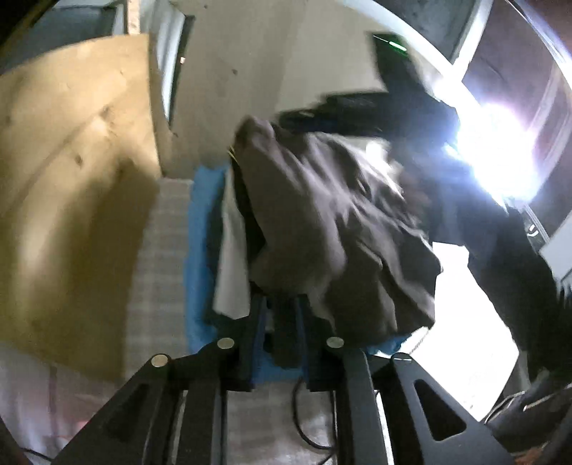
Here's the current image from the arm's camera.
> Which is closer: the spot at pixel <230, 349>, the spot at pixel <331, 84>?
The spot at pixel <230, 349> is closer.
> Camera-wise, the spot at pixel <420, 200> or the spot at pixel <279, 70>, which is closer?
The spot at pixel <420, 200> is closer.
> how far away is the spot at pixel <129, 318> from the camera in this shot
0.208 m from the camera.
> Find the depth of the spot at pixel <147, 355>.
I'd estimate 0.190 m.
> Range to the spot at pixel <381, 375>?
0.062 m from the camera.
